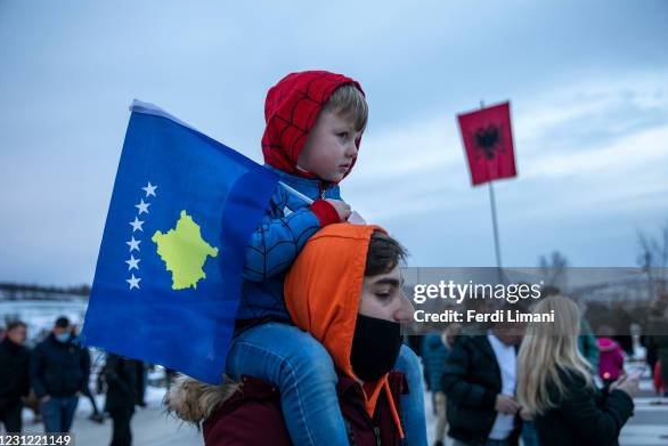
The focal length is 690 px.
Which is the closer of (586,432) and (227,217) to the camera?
(227,217)

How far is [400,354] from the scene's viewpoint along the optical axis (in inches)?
89.6

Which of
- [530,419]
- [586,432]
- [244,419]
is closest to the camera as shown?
[244,419]

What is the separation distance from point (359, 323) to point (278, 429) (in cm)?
36

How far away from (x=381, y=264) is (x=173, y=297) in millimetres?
590

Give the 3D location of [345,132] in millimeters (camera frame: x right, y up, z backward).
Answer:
(38, 286, -2199)

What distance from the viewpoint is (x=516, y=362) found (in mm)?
5121

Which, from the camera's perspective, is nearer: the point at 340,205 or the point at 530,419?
the point at 340,205

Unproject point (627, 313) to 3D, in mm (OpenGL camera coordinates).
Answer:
(1654, -507, -3890)

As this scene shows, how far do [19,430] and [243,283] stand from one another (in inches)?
344

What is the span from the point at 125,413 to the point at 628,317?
6.97 metres

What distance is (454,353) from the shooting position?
5.67 metres

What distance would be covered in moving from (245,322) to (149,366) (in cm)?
1935

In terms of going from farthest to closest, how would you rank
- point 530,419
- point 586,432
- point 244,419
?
point 530,419
point 586,432
point 244,419

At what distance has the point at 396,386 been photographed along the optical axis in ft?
7.22

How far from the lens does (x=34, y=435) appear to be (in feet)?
35.4

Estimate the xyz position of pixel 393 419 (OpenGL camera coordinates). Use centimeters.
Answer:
(18, -60, -211)

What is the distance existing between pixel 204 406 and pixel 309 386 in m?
0.39

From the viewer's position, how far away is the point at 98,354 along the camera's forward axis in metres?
2.14

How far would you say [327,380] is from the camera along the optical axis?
5.98 feet

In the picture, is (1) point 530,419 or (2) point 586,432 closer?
(2) point 586,432

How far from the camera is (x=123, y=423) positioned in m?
8.94

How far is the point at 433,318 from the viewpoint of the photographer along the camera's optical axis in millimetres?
2785
